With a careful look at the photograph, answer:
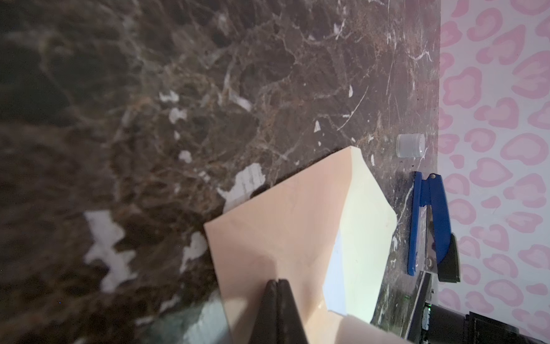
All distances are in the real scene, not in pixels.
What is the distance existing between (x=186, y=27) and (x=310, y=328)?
0.14 m

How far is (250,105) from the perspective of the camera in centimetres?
8.5

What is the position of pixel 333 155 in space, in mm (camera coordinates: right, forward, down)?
(38, 135, -10)

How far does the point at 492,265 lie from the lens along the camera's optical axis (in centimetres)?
57.1

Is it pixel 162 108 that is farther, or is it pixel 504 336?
pixel 504 336

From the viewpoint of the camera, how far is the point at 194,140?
6.9 cm

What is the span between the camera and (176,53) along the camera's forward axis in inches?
2.51

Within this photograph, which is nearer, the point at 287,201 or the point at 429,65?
the point at 287,201

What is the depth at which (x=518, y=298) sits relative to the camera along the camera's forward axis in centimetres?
55.1

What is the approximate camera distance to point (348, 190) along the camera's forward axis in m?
0.15

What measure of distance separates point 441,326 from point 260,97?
483 mm

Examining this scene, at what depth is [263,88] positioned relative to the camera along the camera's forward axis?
0.295ft

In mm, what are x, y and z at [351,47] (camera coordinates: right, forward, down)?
(55, 149, -83)

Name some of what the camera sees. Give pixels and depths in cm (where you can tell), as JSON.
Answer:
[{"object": "blue stapler", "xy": [431, 224], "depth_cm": 31.8}, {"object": "clear cap", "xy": [410, 145]}, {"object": "letter", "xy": [336, 276], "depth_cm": 13.9}]

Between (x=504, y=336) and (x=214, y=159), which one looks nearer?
(x=214, y=159)

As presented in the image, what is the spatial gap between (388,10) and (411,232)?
28.2 cm

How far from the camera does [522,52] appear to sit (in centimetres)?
44.9

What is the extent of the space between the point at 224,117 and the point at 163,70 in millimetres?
23
